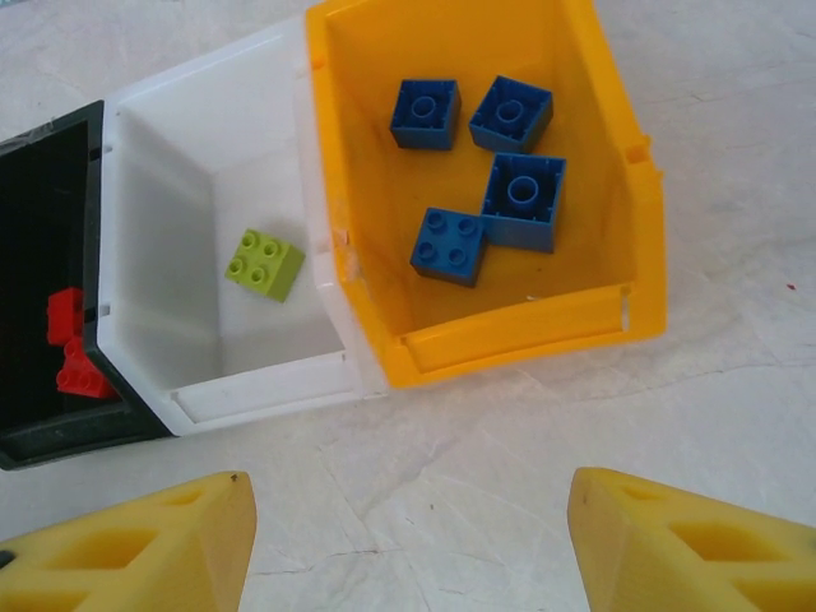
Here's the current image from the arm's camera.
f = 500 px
Q: If a spotlight sweeping sideways lit the lime green lego at (264,264) first and then the blue lego at (511,120), which way was it moving, left or right?
A: right
Q: If the arms must not cross, with one working from the image's left and the other from its right, which object goes to the left arm, the lime green lego at (264,264) or the blue lego at (511,120)?
A: the lime green lego
Q: Which has less clearance from the photo's top edge, the blue lego at (511,120) or the lime green lego at (264,264)?
A: the blue lego
